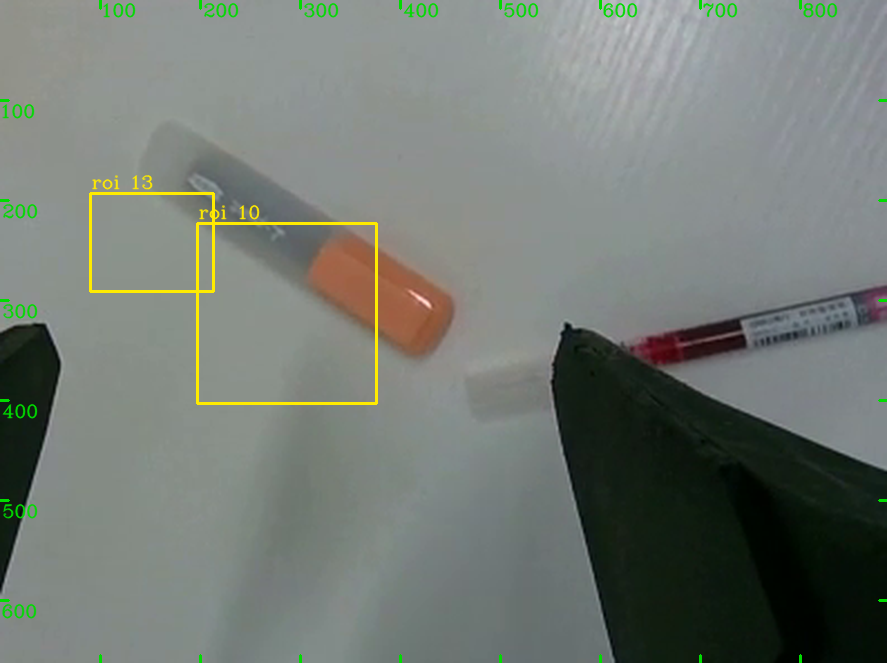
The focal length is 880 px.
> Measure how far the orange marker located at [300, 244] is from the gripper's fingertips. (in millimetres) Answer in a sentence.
The straight-line distance between the gripper tips and the orange marker located at [300, 244] is 148 millimeters.
